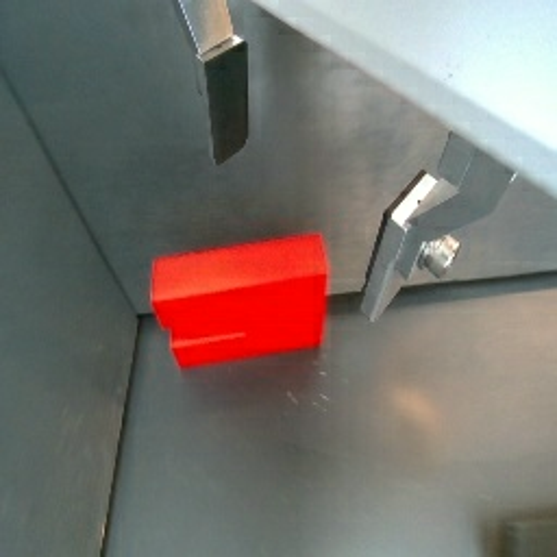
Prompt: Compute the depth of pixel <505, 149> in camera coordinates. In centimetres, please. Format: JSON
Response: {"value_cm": 6.2}

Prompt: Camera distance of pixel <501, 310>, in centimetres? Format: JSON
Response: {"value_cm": 24.8}

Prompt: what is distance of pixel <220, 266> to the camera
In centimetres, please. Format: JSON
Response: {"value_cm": 19.9}

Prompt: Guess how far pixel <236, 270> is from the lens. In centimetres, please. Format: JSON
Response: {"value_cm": 19.8}

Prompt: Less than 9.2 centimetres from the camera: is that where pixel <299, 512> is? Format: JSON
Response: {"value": false}

